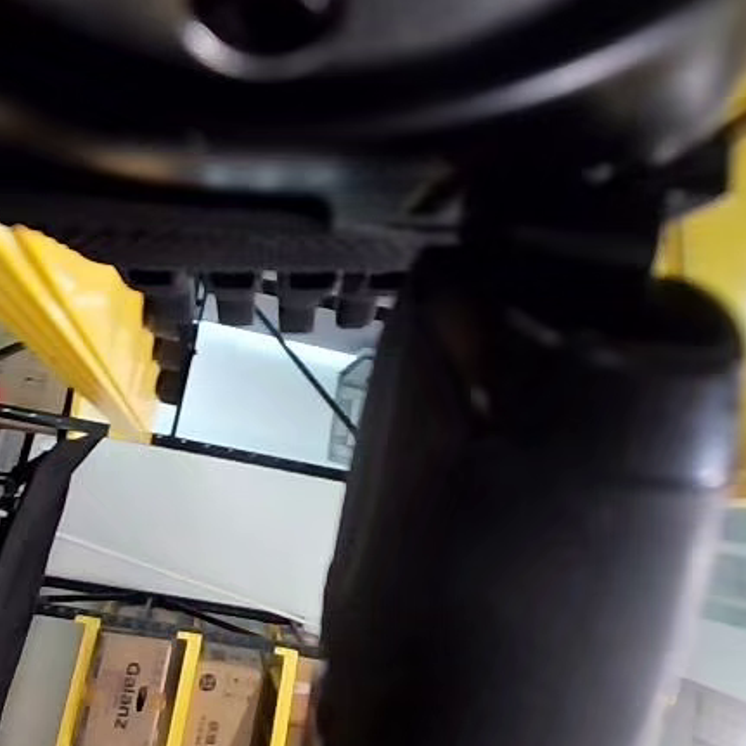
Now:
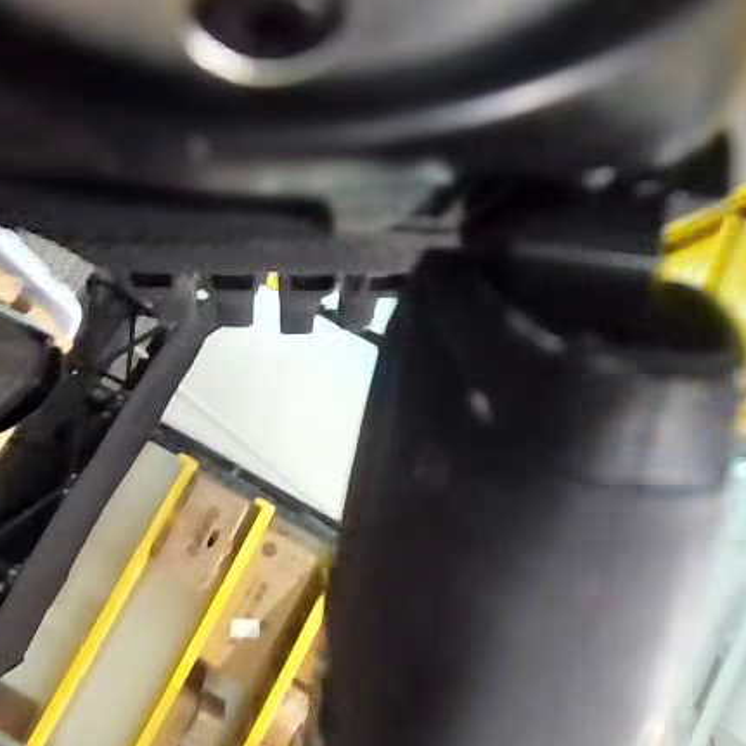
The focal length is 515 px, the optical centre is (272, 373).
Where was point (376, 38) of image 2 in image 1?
moved
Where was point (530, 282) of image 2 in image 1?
on the gripper
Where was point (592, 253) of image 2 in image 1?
on the gripper
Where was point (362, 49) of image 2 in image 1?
moved
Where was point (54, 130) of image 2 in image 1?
on the gripper
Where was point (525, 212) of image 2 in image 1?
on the gripper
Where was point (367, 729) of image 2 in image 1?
on the gripper
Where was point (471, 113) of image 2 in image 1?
moved
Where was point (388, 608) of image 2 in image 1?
on the gripper
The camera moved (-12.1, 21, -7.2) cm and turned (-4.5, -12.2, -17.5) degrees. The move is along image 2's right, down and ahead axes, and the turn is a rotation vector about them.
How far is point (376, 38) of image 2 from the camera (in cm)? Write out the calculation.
Same point in image 1: it moved, so can't triangulate
Depth ~ 4.1 cm
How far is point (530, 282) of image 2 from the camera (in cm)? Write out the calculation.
Same point in image 1: it moves with the camera, so can't triangulate
Depth ~ 4.9 cm
